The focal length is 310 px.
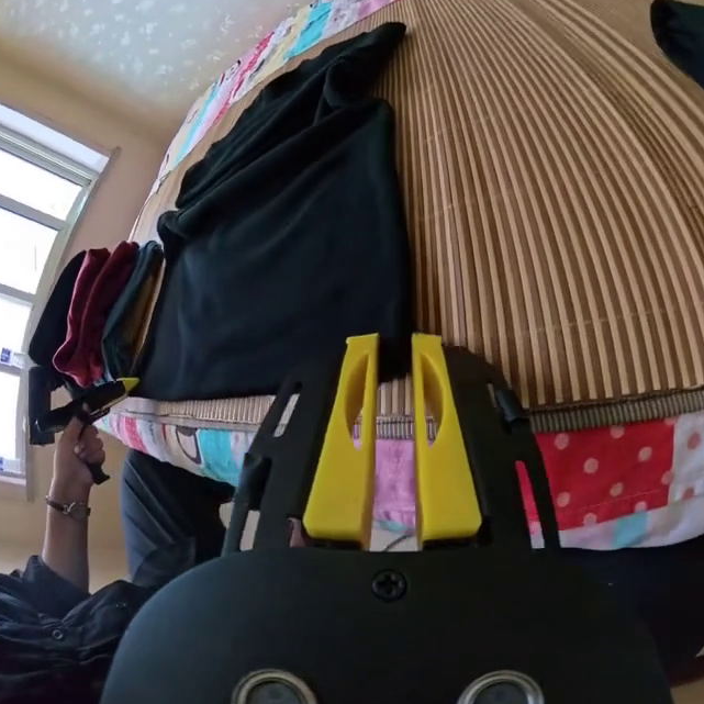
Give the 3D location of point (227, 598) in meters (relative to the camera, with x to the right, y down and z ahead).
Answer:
(-0.024, 0.044, 0.044)

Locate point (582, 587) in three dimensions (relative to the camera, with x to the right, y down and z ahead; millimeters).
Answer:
(40, 43, 36)

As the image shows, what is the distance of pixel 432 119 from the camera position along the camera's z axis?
0.665ft

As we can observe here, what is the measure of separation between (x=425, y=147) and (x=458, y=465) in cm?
22.5

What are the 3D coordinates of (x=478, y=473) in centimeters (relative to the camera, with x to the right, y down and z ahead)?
(3.0, 3.0, 6.7)

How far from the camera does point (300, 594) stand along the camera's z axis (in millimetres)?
44

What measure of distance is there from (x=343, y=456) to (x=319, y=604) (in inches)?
1.45

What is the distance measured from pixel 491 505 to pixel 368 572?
0.032 m

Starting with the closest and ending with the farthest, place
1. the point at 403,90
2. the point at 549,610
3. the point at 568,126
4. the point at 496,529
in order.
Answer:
the point at 549,610 < the point at 496,529 < the point at 568,126 < the point at 403,90

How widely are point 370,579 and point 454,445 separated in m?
0.041

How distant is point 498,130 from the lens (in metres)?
0.162

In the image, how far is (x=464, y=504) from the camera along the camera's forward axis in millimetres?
62

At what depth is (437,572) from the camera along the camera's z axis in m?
0.045

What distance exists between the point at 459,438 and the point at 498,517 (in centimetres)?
2.4

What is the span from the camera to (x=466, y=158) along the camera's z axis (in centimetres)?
17.4

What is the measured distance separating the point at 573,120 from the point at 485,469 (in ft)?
0.693

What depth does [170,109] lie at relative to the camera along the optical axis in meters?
1.321

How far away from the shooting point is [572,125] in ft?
0.418

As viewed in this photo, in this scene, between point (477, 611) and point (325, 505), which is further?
point (325, 505)

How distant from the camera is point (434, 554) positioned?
4.8cm

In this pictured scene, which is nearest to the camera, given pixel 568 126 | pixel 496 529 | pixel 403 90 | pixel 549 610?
pixel 549 610

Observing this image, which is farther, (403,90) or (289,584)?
(403,90)
